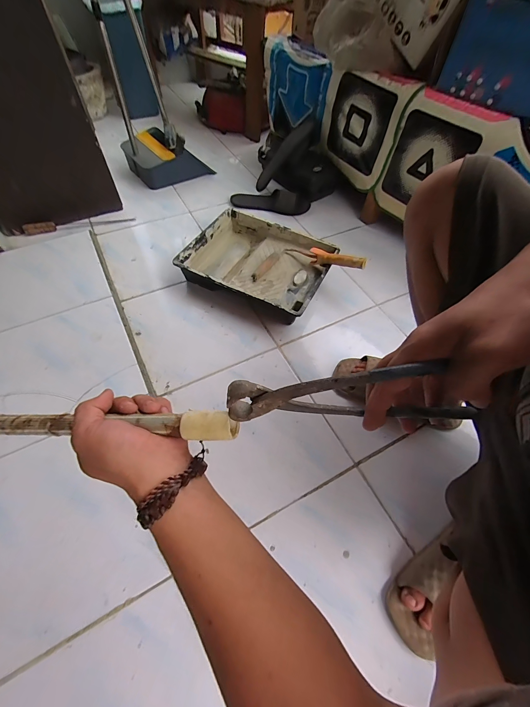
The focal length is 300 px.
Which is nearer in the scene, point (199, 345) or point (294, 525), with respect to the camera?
point (294, 525)

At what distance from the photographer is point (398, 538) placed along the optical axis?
0.502 m

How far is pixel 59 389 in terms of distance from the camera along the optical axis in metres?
0.591

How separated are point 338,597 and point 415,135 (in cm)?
99.7

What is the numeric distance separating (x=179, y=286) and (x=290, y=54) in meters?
0.815

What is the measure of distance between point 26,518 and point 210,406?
0.326 m

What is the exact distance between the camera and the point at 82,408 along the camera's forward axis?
0.807ft

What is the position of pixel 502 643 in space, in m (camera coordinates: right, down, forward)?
(0.152, 0.186, 0.190)

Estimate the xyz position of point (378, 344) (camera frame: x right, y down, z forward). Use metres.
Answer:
(0.272, -0.022, 0.706)

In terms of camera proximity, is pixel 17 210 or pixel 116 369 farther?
pixel 17 210

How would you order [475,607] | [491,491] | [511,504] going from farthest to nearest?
[491,491], [511,504], [475,607]

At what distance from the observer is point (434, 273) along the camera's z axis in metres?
0.410

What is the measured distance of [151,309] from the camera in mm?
745

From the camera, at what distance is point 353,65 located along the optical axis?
77.7 cm

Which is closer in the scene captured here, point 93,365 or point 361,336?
point 93,365

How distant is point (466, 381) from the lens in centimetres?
19.5

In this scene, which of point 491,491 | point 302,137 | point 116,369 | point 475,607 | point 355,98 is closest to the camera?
point 475,607

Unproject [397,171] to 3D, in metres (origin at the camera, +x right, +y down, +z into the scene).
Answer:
(0.362, -0.496, 0.809)

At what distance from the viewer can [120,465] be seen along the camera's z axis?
21.6 centimetres

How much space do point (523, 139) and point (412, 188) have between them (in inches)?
8.96

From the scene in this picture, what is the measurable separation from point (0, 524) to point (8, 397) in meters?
0.245

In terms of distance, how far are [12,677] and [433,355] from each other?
615 millimetres

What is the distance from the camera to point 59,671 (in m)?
0.373
